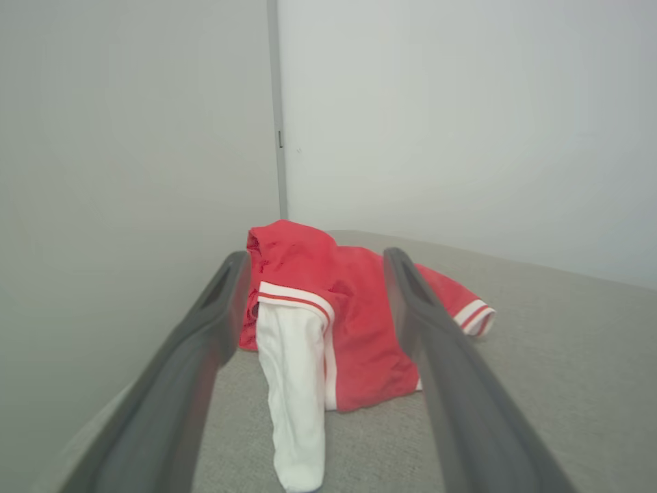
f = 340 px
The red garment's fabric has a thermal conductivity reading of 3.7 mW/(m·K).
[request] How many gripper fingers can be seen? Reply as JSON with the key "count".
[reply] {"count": 2}
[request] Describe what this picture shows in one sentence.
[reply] Two dark gripper fingers point towards a crumpled red garment with white trim and a white piece of fabric, lying on a grey surface in front of pale walls.
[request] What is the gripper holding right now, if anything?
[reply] Nothing, it looks empty.
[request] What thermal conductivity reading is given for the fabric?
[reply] 3.7 mW/(m·K)
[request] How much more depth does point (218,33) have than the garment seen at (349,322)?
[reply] 23 cm
